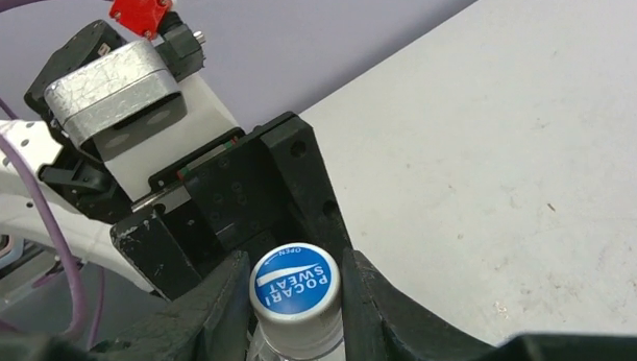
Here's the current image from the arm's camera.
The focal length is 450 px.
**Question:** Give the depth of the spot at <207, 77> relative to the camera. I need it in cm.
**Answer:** About 71.9 cm

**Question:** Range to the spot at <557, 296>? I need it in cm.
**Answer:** About 48.7 cm

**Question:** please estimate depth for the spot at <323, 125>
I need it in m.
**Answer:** About 0.776 m

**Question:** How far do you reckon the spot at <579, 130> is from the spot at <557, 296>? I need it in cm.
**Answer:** About 22.7 cm

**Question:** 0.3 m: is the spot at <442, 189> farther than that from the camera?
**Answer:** Yep

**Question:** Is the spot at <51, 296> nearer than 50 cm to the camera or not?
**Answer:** Nope

